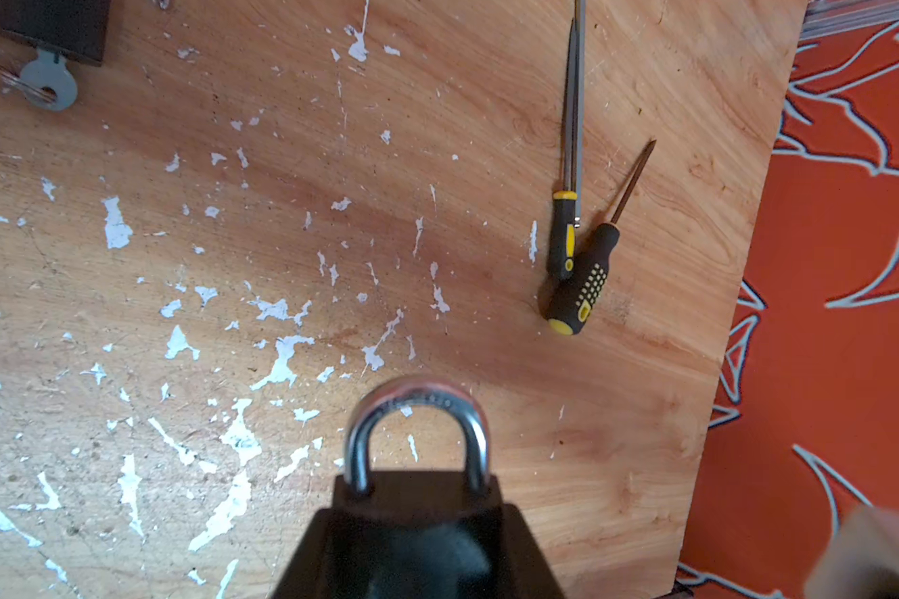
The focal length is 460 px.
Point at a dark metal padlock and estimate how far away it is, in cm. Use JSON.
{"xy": [417, 535], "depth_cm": 8.2}
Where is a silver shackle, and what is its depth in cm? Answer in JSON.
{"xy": [408, 391], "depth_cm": 8.4}
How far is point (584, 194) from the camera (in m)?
0.361
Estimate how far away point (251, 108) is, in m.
0.214
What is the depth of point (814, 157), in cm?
59.2
